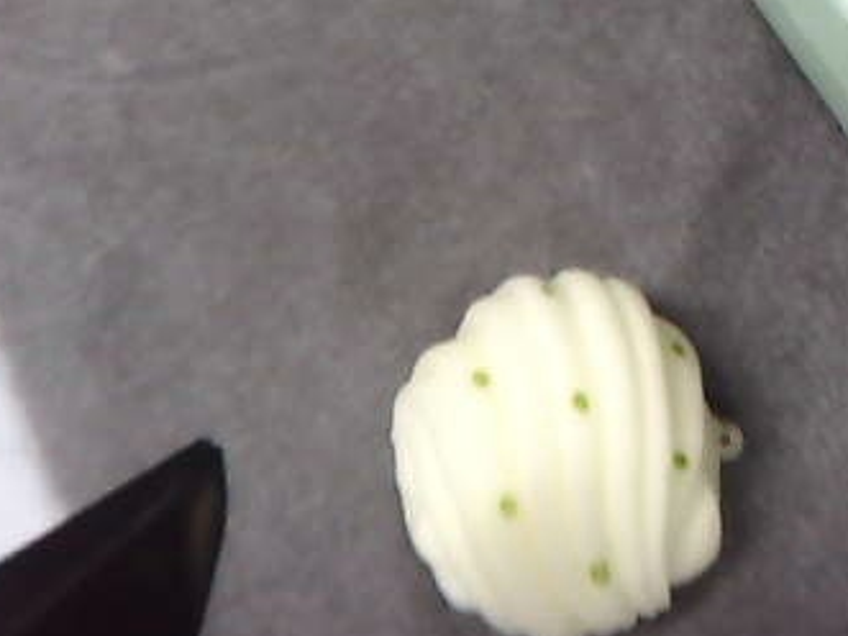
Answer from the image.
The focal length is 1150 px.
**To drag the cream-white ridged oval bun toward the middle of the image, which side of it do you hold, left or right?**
left

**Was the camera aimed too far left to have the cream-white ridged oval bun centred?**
yes

